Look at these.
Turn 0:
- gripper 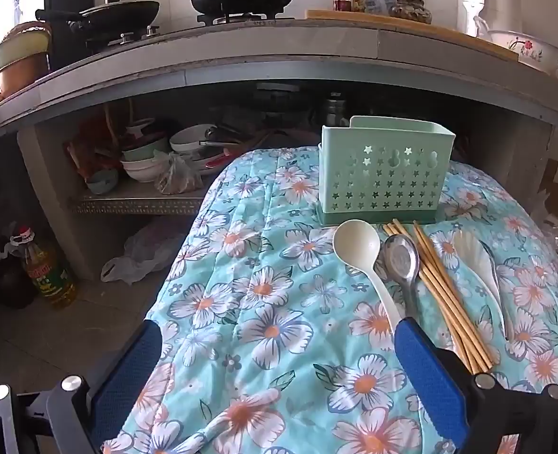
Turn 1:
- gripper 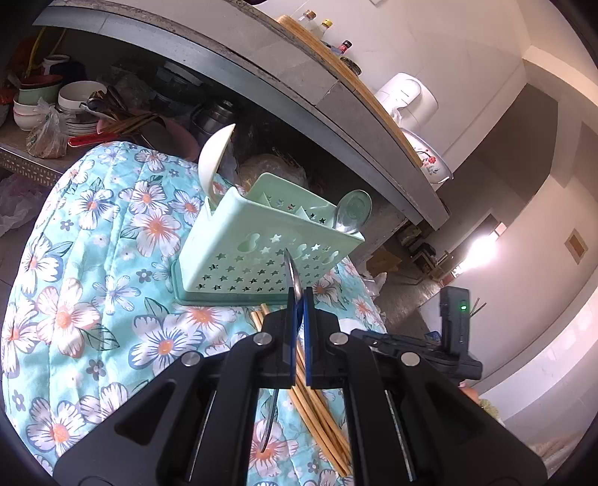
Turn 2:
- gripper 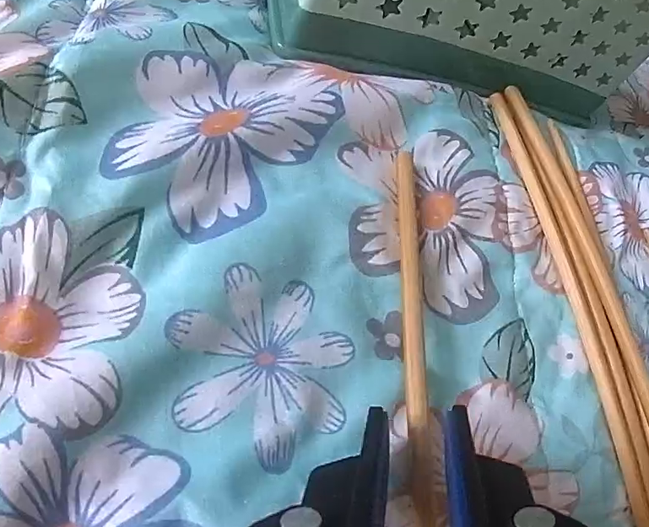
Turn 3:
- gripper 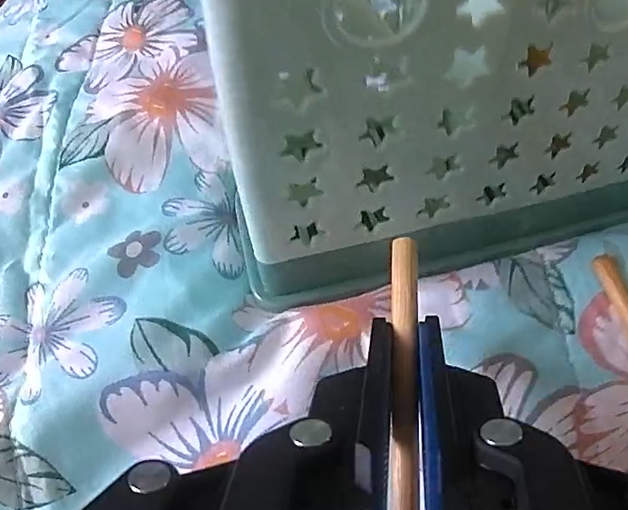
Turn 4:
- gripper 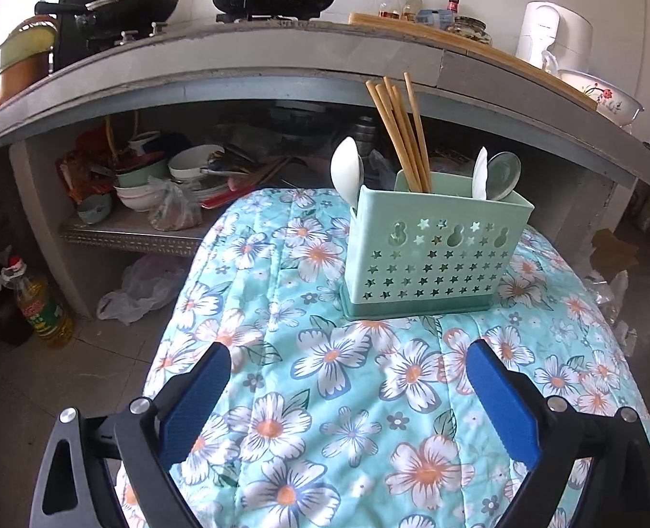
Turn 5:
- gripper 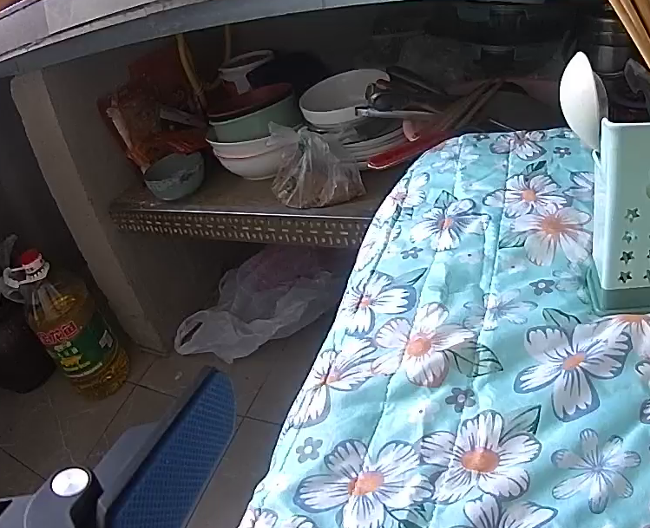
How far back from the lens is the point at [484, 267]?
approx. 38.8 centimetres
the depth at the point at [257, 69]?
approx. 106.1 centimetres
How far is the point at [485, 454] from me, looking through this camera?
approx. 27.6 centimetres
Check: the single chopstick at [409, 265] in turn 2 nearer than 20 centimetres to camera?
yes
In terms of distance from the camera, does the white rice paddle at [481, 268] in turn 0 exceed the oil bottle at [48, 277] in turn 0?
no
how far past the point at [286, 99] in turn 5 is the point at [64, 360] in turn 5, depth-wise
approx. 18.9 centimetres
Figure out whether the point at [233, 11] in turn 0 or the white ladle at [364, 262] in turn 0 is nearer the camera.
the white ladle at [364, 262] in turn 0
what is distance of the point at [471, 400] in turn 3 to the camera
approx. 8.8 centimetres
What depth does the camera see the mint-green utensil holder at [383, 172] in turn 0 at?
approx. 36.1 centimetres
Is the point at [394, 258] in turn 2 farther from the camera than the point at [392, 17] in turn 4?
no
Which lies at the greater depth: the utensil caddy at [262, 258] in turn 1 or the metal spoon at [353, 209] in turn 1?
the metal spoon
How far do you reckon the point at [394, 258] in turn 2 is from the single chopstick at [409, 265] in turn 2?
approx. 0.5 centimetres
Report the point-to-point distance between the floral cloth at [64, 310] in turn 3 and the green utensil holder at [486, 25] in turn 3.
approx. 14.6 centimetres
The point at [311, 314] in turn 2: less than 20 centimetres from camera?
yes
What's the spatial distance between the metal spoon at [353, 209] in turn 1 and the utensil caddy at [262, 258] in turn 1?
approx. 13.7 centimetres
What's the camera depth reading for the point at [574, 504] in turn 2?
approx. 13.9 centimetres
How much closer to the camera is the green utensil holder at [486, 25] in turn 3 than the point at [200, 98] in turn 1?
50.1 centimetres
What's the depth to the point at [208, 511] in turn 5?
approx. 83.4 centimetres
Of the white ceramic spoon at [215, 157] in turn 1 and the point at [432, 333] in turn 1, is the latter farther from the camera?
yes
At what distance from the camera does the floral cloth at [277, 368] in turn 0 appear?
approx. 23.3 centimetres
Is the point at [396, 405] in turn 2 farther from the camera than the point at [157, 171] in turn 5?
no
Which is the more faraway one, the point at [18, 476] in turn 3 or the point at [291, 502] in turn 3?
the point at [18, 476] in turn 3
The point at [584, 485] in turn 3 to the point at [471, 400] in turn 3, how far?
approx. 2.8 centimetres
